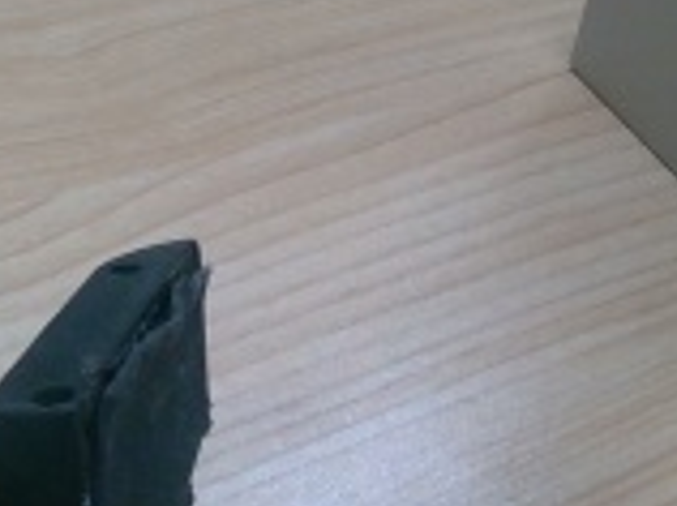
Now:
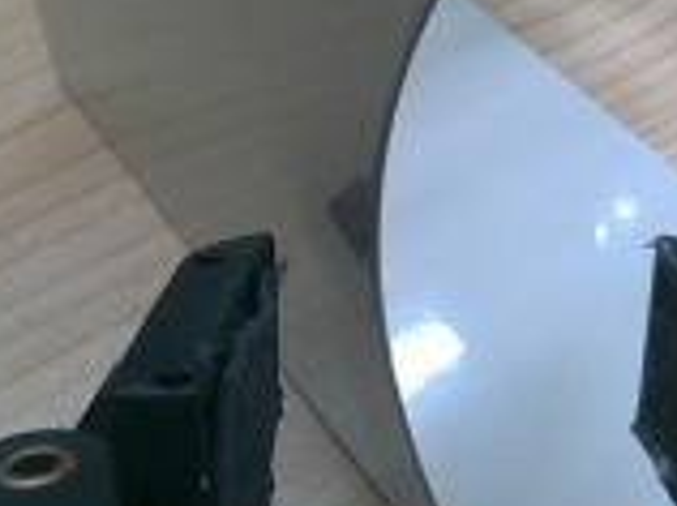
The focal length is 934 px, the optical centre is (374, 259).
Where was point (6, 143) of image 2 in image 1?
[516, 94]
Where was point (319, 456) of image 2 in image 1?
out of view
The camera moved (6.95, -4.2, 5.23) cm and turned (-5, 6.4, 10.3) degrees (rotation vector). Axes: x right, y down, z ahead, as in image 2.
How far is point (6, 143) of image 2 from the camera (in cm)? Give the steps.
Same point in image 1: (516, 94)
Lens distortion: small
Corrected for the turn = (516, 94) rotated by (5, -6.4, -10.3) degrees = (374, -3)
Parallax in x = 374 - 6 = 368 px
Pixels from centre = 374 - 374 = 0 px
Depth = (focal length × move right - pixels from centre × move ahead) / parallax = (934 × 6.95 - 0 × 5.23) / 368 = (6491.3 - 0) / 368 = 6491.3 / 368 = 17.6 cm
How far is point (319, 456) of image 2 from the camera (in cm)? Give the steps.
Same point in image 1: out of view, so can't triangulate
Estimated depth ≈ 13.7 cm
